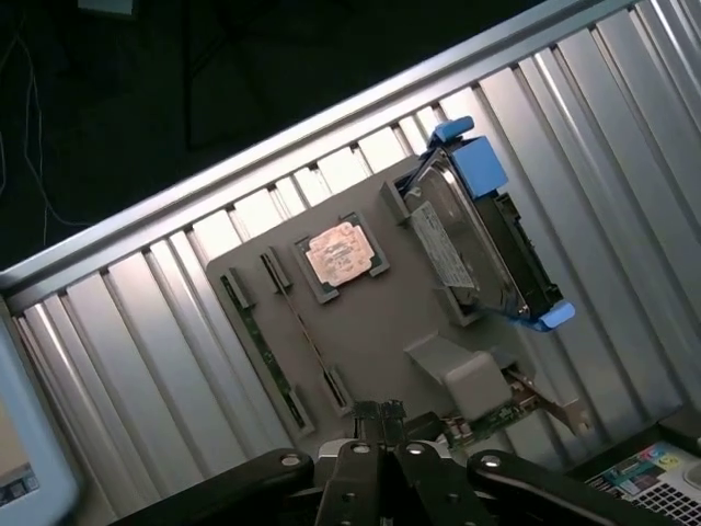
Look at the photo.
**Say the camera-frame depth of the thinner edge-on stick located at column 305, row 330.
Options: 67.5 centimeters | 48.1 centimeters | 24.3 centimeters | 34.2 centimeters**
34.2 centimeters

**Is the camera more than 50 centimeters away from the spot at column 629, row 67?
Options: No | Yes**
No

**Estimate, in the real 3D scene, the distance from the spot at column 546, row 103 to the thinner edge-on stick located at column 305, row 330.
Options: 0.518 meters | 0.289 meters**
0.289 meters

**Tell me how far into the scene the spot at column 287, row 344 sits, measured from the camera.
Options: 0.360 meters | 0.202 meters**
0.360 meters

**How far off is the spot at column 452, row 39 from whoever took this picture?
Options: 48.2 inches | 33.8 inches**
48.2 inches

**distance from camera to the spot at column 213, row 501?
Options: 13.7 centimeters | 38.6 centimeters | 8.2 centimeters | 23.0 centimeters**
8.2 centimeters

